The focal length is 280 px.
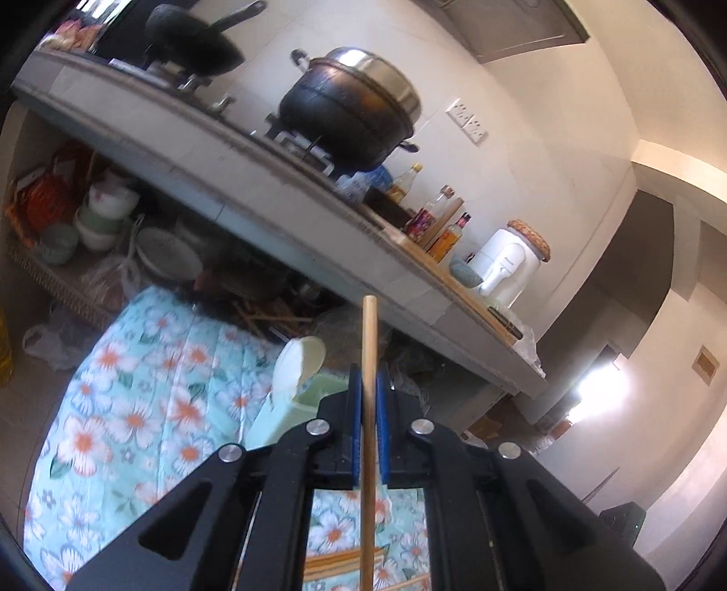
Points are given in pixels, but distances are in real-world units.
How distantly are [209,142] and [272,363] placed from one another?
35.8cm

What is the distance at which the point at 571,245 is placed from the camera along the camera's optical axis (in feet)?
4.000

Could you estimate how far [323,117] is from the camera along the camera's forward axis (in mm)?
409

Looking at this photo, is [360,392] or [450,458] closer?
[450,458]

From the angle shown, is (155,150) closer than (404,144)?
Yes

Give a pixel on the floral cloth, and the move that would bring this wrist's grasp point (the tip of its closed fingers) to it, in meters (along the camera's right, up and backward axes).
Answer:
[136,409], offset (-0.246, -0.077, -0.082)

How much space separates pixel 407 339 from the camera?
0.872 meters

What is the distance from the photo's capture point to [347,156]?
1.587 feet

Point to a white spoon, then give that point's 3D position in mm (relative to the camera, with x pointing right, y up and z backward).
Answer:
(300, 364), at (-57, -52, -243)

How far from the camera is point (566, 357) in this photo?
3.624 meters

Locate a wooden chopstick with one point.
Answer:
(369, 328)

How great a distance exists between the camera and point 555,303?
1.412 m

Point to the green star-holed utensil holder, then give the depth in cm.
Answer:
(282, 421), 23.2 cm

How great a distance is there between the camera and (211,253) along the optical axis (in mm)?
655

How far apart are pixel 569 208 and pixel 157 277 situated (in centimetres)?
168.1

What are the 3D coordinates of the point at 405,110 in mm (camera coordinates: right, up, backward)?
(79, 378, -439)

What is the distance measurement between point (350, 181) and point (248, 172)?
1.884 feet

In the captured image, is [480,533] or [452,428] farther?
[452,428]

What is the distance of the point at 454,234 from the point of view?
0.944 metres

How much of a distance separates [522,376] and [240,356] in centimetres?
67.9

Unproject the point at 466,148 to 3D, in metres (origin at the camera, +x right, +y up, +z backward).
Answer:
(0.376, 0.575, -0.856)
